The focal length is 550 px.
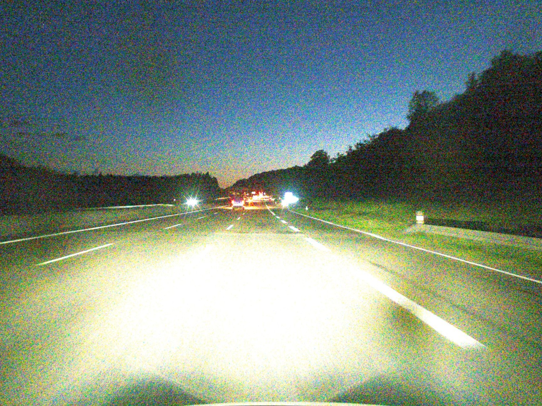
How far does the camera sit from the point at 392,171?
48.4 meters

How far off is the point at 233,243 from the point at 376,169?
35.9 metres

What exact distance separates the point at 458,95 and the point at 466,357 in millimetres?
56269

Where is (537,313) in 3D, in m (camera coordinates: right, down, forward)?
(3.85, 1.53, 7.97)

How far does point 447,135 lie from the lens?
43348mm

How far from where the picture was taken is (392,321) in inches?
291

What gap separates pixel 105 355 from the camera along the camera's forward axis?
5679mm

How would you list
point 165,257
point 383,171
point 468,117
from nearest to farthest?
point 165,257 → point 468,117 → point 383,171

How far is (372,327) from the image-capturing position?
710 centimetres

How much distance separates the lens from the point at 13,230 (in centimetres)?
2421

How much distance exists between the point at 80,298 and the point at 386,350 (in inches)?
206

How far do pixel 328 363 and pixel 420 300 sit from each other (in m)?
4.07

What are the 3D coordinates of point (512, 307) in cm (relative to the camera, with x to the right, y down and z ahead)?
(371, 153, 847)

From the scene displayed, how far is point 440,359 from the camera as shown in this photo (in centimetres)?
559

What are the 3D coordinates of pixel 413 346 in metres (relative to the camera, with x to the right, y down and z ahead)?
(1.58, 1.51, 6.06)

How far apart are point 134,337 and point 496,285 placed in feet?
24.1

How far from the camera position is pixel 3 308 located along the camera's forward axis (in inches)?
315

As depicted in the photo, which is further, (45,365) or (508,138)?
(508,138)

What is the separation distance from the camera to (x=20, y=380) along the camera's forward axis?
4.85 m

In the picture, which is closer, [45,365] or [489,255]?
[45,365]

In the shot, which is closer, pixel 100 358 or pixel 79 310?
pixel 100 358

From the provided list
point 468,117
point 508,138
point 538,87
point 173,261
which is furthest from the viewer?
point 468,117

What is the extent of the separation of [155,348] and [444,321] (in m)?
3.86
